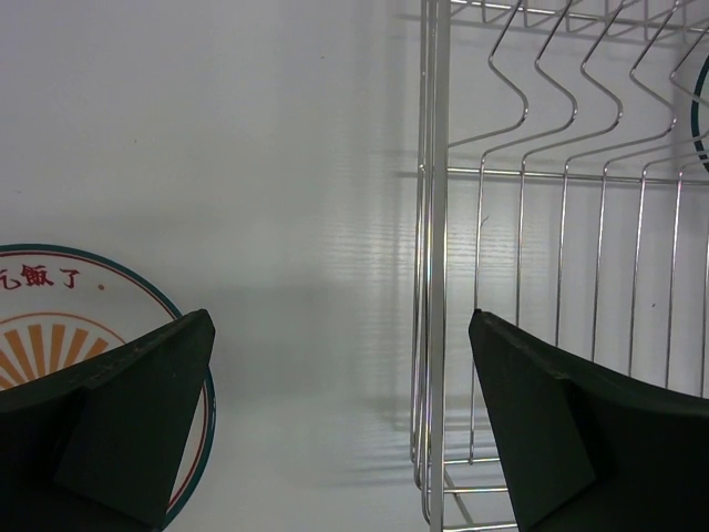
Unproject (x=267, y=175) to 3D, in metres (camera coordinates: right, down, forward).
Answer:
(-0.059, -0.059, 0.282)

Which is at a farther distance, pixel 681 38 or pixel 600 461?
pixel 681 38

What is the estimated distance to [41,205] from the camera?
0.260 m

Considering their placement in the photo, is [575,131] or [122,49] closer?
[122,49]

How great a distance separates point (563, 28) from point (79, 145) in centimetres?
33.8

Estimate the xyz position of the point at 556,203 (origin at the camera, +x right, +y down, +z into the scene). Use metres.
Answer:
(0.145, -0.046, 0.316)

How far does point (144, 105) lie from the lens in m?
0.268

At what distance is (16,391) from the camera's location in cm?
8.1

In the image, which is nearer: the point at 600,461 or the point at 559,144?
the point at 600,461

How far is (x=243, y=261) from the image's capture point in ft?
0.922

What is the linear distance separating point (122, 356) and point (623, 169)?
0.351 m

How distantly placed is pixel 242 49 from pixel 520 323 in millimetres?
266

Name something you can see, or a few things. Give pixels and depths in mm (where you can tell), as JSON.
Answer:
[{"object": "orange plate", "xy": [67, 321], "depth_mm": 261}, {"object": "rack wire", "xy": [431, 223]}]

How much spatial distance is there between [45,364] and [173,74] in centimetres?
19.5

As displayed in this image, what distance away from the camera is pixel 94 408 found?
0.081 meters

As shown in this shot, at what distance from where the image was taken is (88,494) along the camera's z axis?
0.261ft

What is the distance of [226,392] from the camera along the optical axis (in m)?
0.282

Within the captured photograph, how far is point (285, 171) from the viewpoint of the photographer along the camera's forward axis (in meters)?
0.284
